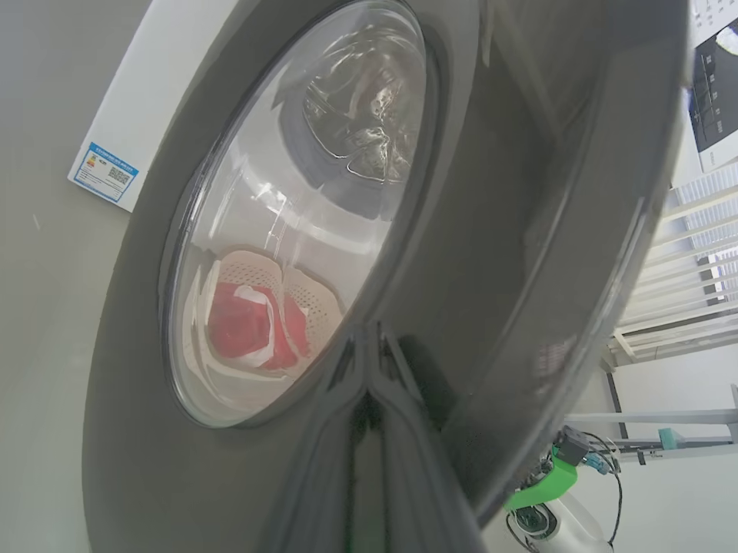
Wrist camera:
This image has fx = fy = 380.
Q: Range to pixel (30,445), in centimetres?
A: ~47.7 centimetres.
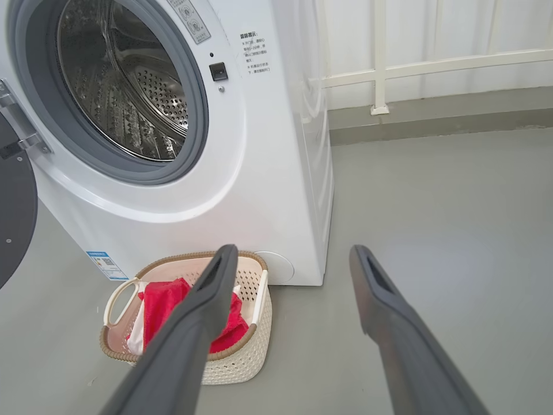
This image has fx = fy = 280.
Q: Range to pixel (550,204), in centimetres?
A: ~65.6 centimetres.
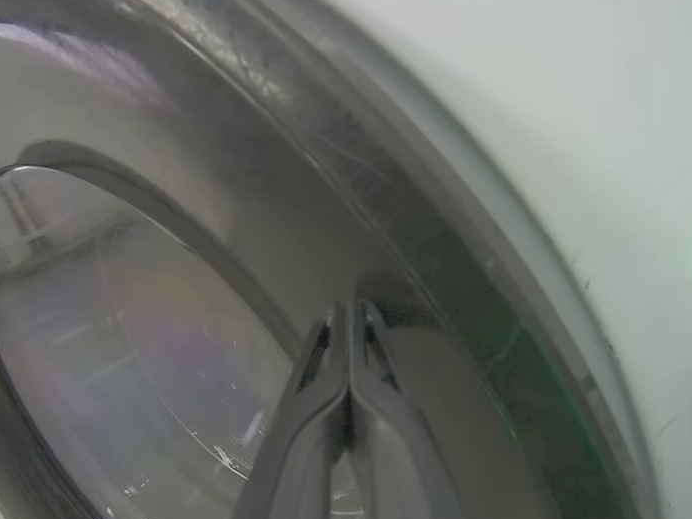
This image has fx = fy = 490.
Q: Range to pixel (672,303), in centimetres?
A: ~11.1 centimetres.
